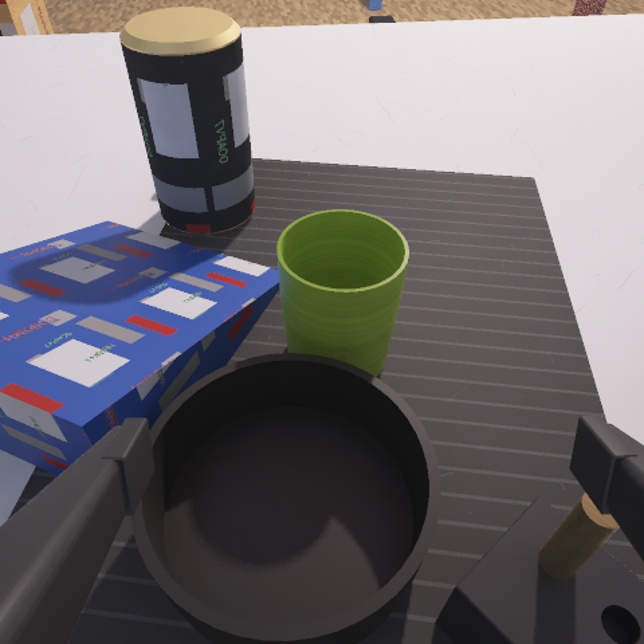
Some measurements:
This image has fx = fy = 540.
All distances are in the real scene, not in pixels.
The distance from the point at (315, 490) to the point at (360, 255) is 11.8 cm.
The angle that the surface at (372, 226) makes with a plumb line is 2 deg.
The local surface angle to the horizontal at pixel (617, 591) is 0 deg.
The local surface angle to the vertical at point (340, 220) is 1 deg.
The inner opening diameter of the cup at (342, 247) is 5.6 cm.
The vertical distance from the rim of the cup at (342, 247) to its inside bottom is 6.8 cm.
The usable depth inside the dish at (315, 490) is 3.3 cm.
